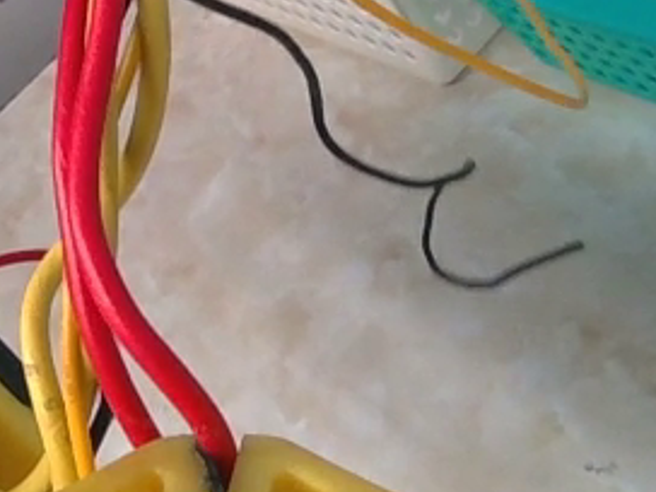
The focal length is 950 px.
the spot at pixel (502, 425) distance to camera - 14.0 inches
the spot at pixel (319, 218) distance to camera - 18.0 inches
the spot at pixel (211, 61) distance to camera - 22.7 inches
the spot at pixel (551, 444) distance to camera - 13.6 inches
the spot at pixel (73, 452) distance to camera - 4.0 inches
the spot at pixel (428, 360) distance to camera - 15.2 inches
